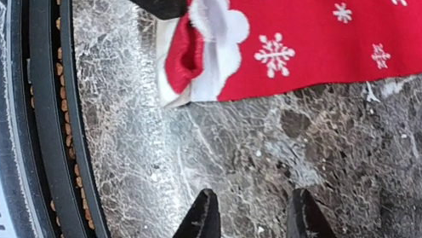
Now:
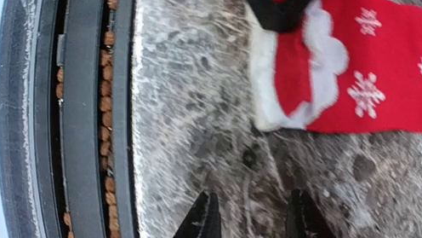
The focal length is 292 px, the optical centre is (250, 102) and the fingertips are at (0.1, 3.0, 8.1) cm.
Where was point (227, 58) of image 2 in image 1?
[144, 46]
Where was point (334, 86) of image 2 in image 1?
[237, 54]
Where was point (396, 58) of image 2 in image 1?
[302, 12]
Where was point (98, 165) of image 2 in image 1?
[65, 154]
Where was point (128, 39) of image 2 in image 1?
[71, 50]
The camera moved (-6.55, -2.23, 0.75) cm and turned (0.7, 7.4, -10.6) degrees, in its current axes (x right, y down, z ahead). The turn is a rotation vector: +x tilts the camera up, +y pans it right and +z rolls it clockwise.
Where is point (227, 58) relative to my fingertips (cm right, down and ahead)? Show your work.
In image 1: (144, 46)
Lens distortion: small
Without the rotation = (144, 46) rotated by (-0.7, -7.4, 10.6) degrees = (112, 24)
Parallax in x = 112 - 227 = -115 px
Pixels from centre = 112 - 250 = -138 px
Depth = (focal length * move right - pixels from centre * move ahead) / parallax = (292 * (-6.55) - (-138) * 0.75) / (-115) = (-1912.6 - (-103.5)) / (-115) = -1809.1 / (-115) = 15.7 cm
Right of the camera = (x - centre x) * depth / focal length = (227 - 250) * 15.7 / 292 = -1.2 cm
Down from the camera = (y - centre y) * depth / focal length = (58 - 102) * 15.7 / 292 = -2.4 cm
From the fingertips = (right, down, depth) - fingertips = (-1.2, -2.4, 15.7) - (0.1, 3.0, 8.1) = (-1.3, -5.4, 7.6) cm
Would closing now pinch that exact spot? no
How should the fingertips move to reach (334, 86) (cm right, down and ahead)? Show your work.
In image 1: (237, 54)
Lens distortion: small
Without the rotation = (237, 54) rotated by (-0.7, -7.4, 10.6) degrees = (208, 52)
Parallax in x = 208 - 334 = -126 px
Pixels from centre = 208 - 250 = -42 px
Depth = (focal length * move right - pixels from centre * move ahead) / parallax = (292 * (-6.55) - (-42) * 0.75) / (-126) = (-1912.6 - (-31.5)) / (-126) = -1881.1 / (-126) = 14.9 cm
Right of the camera = (x - centre x) * depth / focal length = (334 - 250) * 14.9 / 292 = 4.3 cm
Down from the camera = (y - centre y) * depth / focal length = (86 - 102) * 14.9 / 292 = -0.8 cm
From the fingertips = (right, down, depth) - fingertips = (4.3, -0.8, 14.9) - (0.1, 3.0, 8.1) = (4.2, -3.8, 6.8) cm
Would closing now pinch that exact spot? no
